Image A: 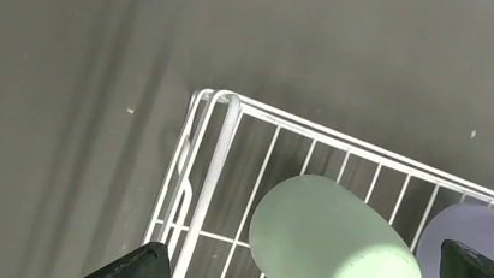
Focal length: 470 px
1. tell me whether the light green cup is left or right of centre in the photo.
right
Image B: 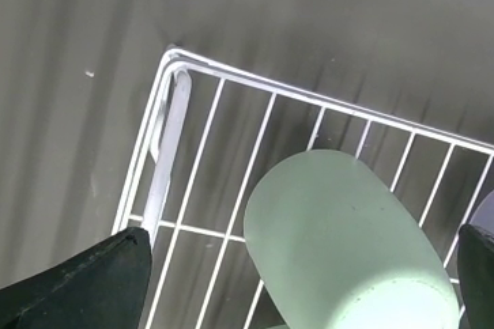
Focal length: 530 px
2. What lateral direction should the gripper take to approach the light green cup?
right
